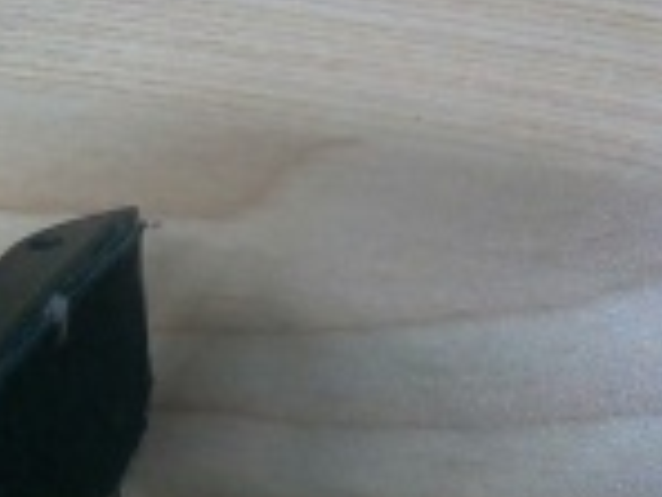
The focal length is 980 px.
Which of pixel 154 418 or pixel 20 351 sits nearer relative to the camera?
pixel 20 351

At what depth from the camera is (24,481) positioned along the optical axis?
7.0 cm

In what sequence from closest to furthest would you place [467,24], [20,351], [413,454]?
[20,351]
[413,454]
[467,24]

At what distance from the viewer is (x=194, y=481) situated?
10.3 cm

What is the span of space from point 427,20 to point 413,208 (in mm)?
29

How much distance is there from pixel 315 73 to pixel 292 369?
0.040m

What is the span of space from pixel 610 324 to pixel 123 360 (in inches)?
2.12

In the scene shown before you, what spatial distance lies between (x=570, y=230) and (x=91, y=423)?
2.35 inches

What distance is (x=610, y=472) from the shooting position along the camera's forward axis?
101 millimetres

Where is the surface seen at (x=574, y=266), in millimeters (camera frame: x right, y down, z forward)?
(28, 2, 111)

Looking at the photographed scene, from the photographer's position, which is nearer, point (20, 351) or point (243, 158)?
point (20, 351)

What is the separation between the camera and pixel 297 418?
106 millimetres

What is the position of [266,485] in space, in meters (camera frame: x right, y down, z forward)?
(-0.007, 0.025, 0.103)

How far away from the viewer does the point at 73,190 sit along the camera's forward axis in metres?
0.120

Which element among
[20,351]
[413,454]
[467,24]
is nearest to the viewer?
[20,351]

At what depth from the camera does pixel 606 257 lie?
0.112m

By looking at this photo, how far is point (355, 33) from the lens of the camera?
0.422 ft

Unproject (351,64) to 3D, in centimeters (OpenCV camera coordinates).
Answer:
(0.3, -2.4, 12.6)

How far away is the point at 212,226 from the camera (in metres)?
0.117

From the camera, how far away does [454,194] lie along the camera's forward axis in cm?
11.7

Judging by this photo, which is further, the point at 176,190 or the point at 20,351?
the point at 176,190

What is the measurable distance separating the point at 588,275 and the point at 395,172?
26 millimetres
